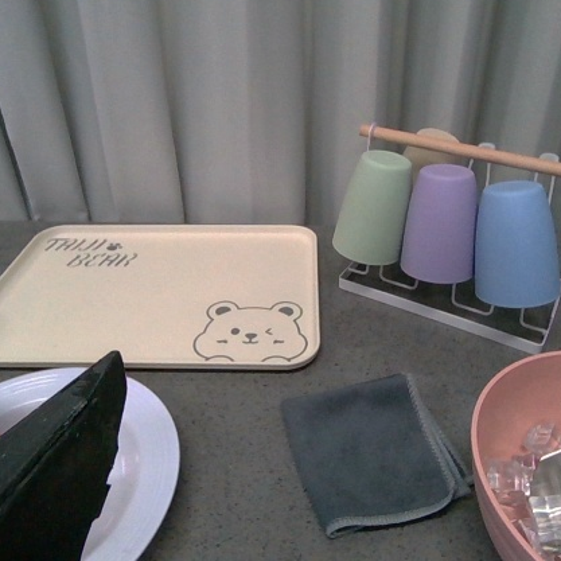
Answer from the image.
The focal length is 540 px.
How about the grey cloth at (x=378, y=466), does it exceed 0.3 m across? Reply YES or NO.
NO

camera to the grey cloth at (x=378, y=466) distance pls
0.416 m

Estimate the distance that separates the cup rack at (x=454, y=306) and the grey cloth at (x=378, y=466).
0.234 m

